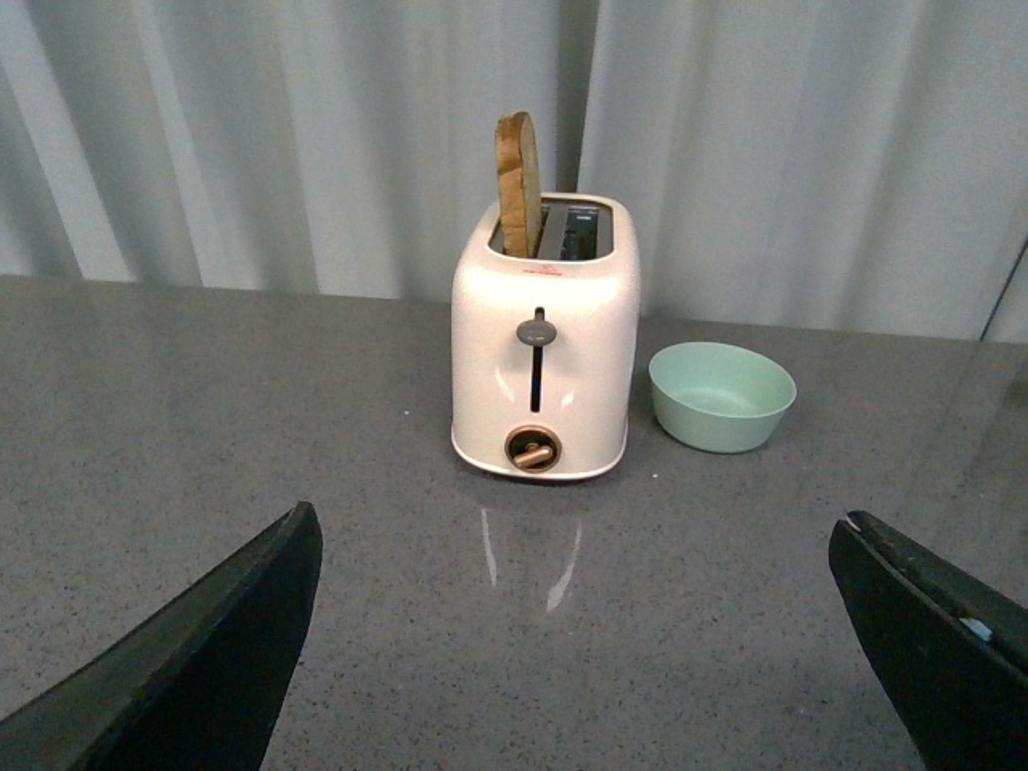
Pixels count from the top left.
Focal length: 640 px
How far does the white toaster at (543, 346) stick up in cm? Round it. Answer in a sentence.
It stands 16 cm high.
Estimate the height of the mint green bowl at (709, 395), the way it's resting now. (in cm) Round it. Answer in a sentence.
It's 5 cm tall.
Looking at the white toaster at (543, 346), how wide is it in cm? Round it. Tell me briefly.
12 cm
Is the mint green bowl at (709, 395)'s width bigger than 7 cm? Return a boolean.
True
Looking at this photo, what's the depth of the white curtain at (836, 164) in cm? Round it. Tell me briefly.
63 cm.
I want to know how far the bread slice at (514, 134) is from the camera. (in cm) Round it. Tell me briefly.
43 cm, roughly.
